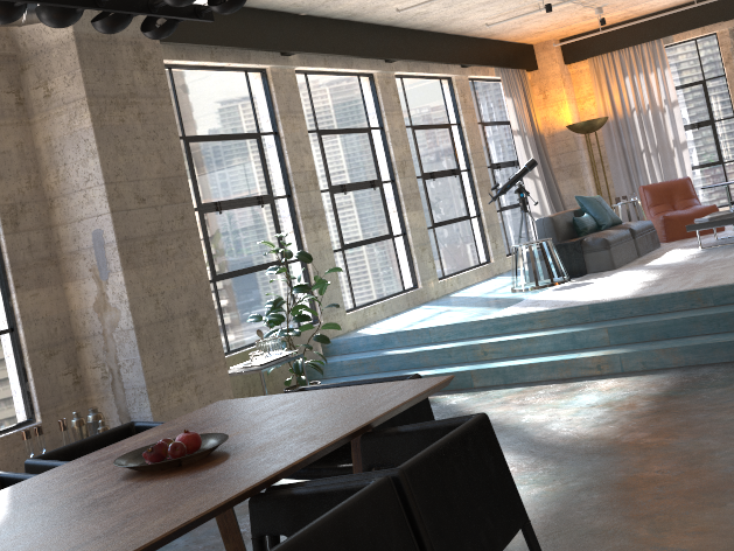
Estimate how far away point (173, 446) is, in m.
3.814
